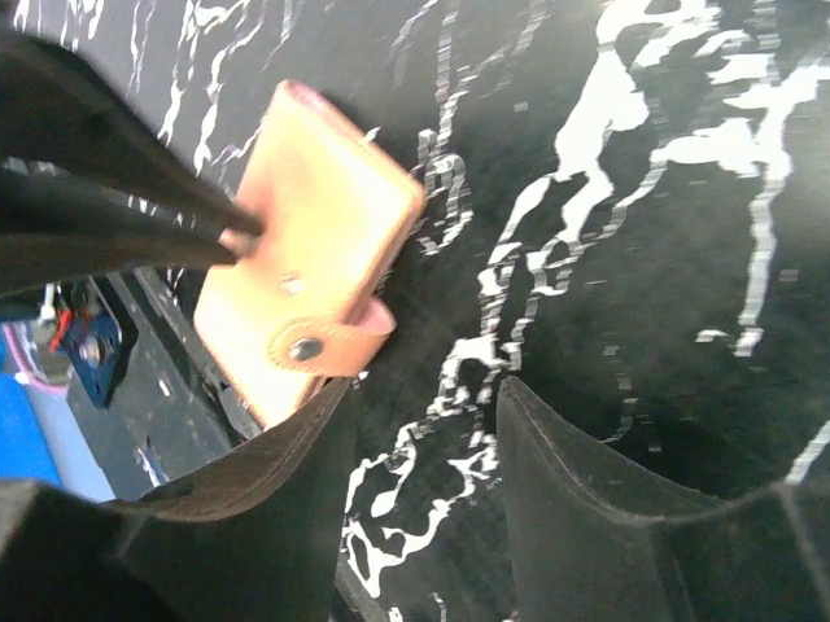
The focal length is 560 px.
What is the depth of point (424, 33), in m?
0.176
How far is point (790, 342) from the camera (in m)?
0.122
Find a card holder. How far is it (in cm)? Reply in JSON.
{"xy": [295, 324], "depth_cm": 16.7}
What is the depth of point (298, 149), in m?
0.189
